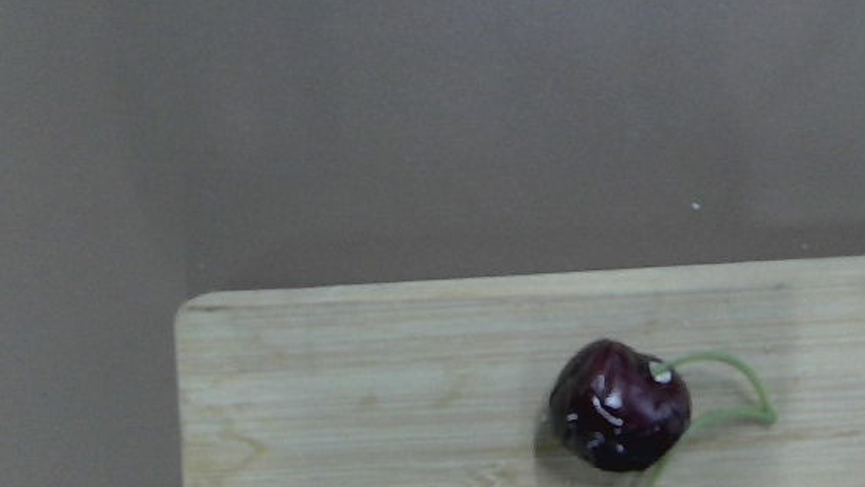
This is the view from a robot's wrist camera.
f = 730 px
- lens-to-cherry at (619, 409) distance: 14.9 centimetres
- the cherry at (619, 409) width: 2.7 centimetres
